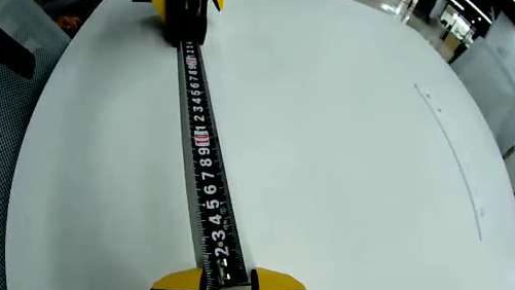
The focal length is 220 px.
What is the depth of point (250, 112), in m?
0.18
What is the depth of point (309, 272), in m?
0.13
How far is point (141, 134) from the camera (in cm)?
16.6
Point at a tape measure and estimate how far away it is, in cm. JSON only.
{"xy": [210, 205], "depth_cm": 13.5}
